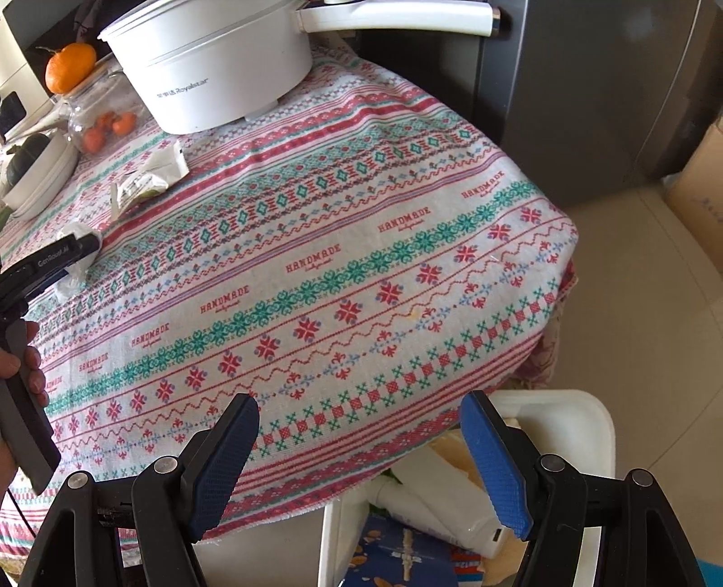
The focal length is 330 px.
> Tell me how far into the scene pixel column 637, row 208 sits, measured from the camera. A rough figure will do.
Roughly 0.62 meters.
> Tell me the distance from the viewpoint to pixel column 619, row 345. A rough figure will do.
Approximately 0.50 meters.
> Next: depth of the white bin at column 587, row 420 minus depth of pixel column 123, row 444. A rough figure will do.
Looks like 0.04 meters.
